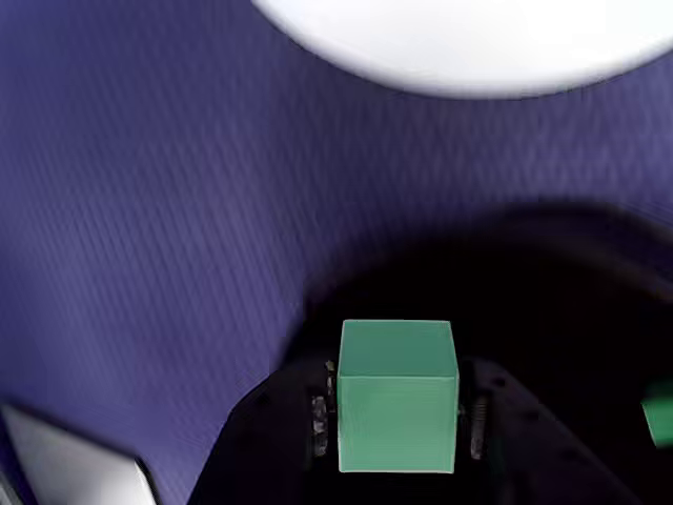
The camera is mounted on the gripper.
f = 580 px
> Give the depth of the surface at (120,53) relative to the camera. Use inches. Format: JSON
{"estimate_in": 8.5}
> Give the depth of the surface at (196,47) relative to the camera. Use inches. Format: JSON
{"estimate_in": 8.2}
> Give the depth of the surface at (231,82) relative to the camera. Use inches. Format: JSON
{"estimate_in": 8.3}
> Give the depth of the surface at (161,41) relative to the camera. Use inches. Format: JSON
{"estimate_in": 8.3}
